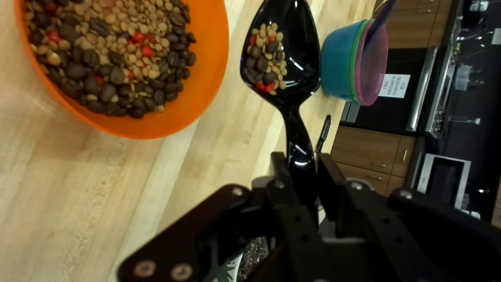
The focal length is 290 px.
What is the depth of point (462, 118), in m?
2.096
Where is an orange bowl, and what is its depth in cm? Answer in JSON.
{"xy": [161, 124], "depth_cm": 18.2}
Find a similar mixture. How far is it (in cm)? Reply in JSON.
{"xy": [265, 71], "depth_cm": 16.8}
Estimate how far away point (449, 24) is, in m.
2.208
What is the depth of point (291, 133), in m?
0.164
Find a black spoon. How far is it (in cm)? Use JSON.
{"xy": [287, 13], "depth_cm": 16.5}
